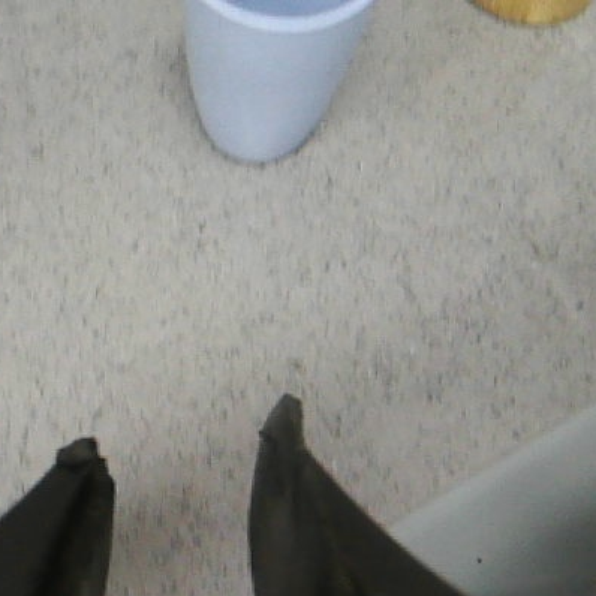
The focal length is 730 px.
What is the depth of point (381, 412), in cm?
31.6
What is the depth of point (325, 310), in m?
0.334
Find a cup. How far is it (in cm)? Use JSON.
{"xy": [270, 60], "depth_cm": 27.9}
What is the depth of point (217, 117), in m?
0.335
